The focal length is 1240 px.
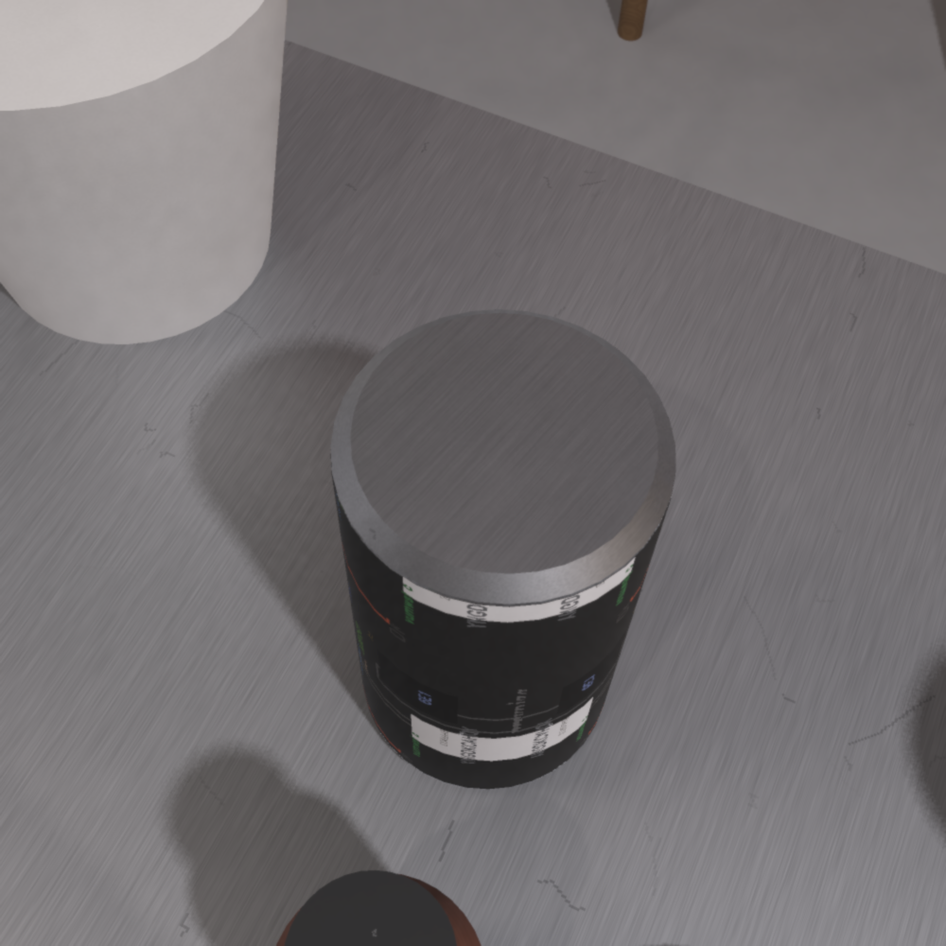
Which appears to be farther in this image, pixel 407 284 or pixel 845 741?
pixel 407 284

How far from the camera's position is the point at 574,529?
8.79 inches

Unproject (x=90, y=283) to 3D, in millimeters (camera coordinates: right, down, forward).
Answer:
(-110, -55, 356)

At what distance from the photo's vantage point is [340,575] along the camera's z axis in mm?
352

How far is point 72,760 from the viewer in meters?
0.324

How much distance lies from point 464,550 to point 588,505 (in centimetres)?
2.4

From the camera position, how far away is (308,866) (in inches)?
12.25

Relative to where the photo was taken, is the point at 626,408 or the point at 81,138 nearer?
the point at 626,408

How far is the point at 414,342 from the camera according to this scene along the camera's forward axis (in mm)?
244

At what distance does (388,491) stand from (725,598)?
156 millimetres

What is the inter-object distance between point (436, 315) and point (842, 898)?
0.209 meters

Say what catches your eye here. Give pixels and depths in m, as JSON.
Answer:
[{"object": "can", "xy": [497, 536], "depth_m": 0.222}]

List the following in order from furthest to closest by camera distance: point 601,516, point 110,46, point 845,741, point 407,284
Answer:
point 407,284
point 845,741
point 110,46
point 601,516

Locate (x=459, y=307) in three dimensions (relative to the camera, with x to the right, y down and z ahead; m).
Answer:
(-0.004, -0.054, 0.402)

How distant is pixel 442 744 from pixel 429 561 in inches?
3.44

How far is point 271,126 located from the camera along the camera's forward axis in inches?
14.03

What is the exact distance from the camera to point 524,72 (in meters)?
1.352

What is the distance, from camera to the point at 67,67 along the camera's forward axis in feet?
0.954
